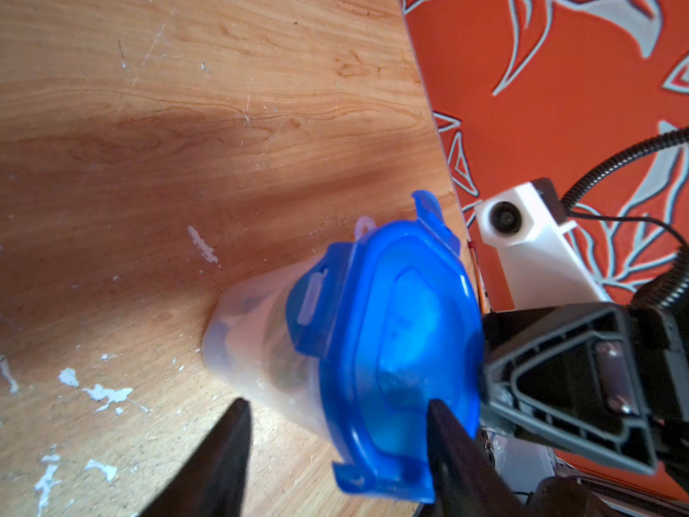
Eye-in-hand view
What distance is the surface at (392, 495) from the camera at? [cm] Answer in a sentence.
It's roughly 9.2 centimetres from the lens.
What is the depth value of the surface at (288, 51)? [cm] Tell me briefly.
Close to 26.1 centimetres.
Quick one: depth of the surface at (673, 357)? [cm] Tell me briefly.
Around 14.6 centimetres.
